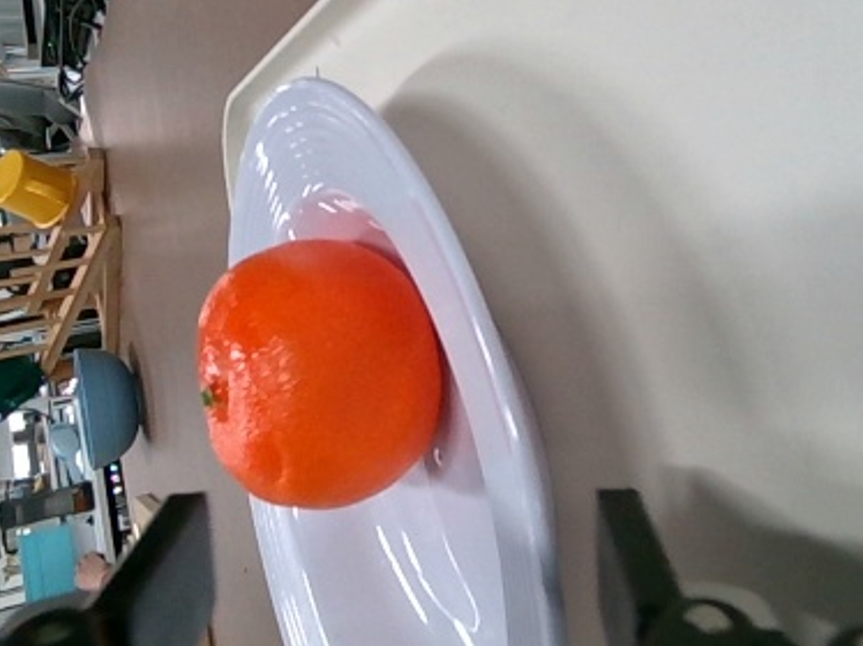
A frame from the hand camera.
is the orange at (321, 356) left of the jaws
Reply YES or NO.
YES
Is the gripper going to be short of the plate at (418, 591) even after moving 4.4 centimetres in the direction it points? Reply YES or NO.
YES
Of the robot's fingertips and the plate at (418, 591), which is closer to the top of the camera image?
the robot's fingertips
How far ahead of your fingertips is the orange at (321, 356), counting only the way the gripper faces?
around 6.0 centimetres
